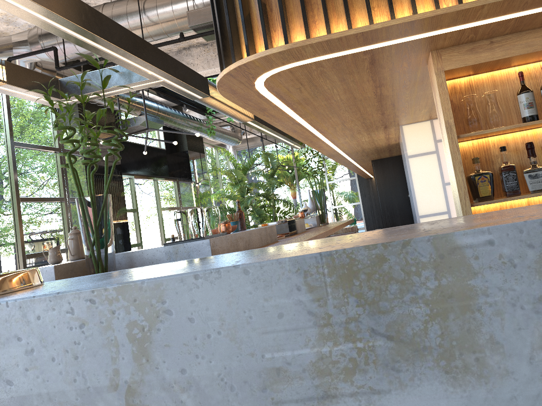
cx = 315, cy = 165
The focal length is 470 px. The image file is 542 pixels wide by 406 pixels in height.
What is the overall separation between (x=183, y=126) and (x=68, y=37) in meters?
7.99

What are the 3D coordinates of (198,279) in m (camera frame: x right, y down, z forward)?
(-0.16, 0.16, 0.65)

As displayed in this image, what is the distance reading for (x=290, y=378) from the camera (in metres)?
0.62

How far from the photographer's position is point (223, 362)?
640mm

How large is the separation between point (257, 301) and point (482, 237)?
308mm

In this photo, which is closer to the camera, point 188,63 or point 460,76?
point 460,76

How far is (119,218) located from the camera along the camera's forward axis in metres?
8.28

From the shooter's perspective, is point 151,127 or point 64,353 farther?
point 151,127

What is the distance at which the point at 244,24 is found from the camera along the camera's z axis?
2338 mm

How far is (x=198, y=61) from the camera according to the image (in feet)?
26.8

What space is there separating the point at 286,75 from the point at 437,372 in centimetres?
218

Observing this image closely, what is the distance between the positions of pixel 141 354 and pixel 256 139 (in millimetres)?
15137

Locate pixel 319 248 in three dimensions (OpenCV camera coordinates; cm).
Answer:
(1, 12, 69)

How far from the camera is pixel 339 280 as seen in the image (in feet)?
2.04

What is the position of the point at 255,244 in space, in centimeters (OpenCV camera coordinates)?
(-48, 63, 374)

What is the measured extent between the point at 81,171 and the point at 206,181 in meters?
4.86

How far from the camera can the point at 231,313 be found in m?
0.64

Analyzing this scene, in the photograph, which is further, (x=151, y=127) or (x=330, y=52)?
(x=151, y=127)

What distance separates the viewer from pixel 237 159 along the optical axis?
51.8 ft

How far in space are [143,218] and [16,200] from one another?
132 inches

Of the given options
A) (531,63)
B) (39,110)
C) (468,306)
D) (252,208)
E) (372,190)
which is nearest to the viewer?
(468,306)

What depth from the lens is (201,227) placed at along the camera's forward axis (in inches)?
117

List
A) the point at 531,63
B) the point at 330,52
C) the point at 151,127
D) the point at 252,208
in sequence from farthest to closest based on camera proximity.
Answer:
the point at 252,208, the point at 151,127, the point at 531,63, the point at 330,52
